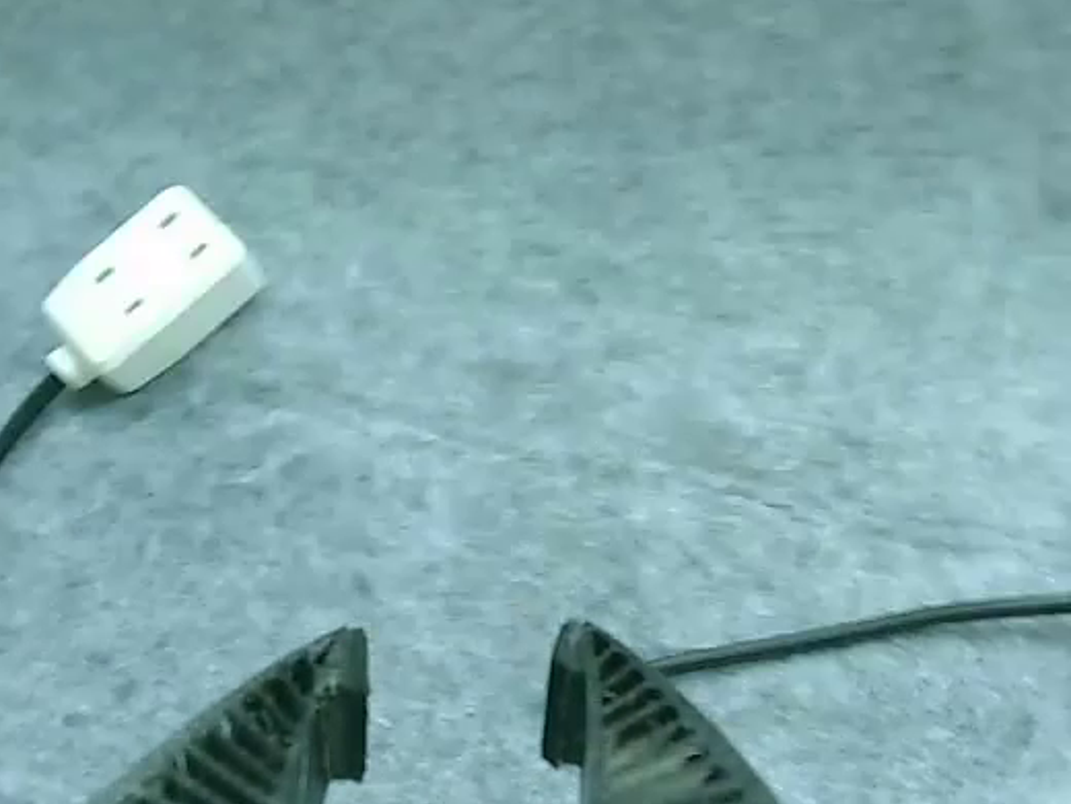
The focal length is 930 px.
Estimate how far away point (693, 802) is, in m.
0.092
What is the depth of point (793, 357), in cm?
23.7
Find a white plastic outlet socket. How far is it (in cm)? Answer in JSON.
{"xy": [153, 289], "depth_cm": 22.8}
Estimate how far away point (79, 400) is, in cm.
24.2
